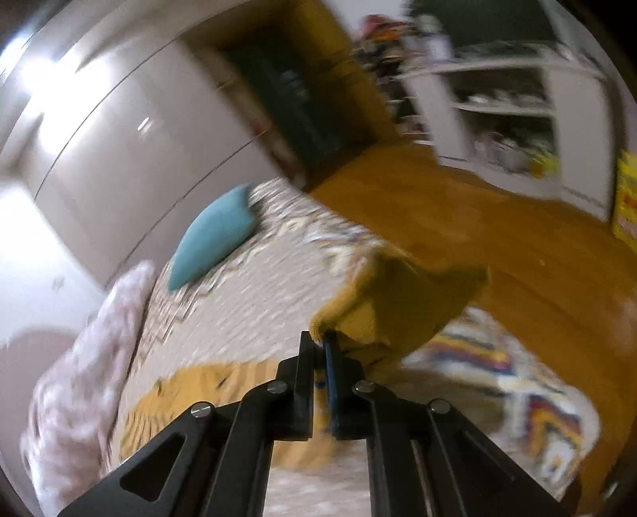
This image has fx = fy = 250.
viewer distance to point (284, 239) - 643 mm
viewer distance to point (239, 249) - 790 mm
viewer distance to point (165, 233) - 1881 mm
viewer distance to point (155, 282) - 1282 mm
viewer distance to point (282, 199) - 955 mm
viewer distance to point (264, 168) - 1990 mm
